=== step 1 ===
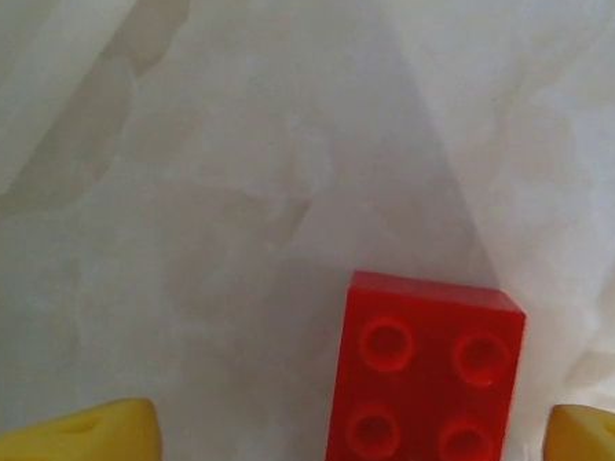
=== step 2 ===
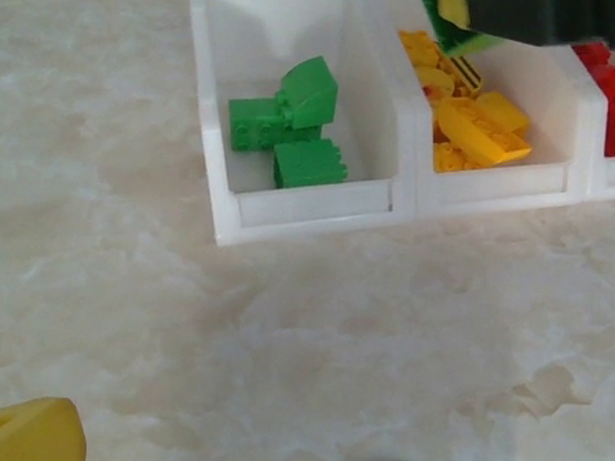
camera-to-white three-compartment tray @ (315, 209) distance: 319 mm
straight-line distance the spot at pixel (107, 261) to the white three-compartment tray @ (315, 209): 129 mm
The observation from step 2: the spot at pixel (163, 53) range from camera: 452 mm
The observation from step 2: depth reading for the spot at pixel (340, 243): 352 mm
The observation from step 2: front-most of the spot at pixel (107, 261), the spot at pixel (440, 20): the spot at pixel (440, 20)
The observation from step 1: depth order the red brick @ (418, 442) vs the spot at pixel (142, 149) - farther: the spot at pixel (142, 149)
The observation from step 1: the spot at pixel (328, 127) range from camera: 111 mm
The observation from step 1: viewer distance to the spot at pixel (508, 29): 104 mm
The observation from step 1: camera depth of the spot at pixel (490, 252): 109 mm
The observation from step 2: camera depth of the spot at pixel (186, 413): 284 mm
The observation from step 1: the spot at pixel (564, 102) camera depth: 104 mm
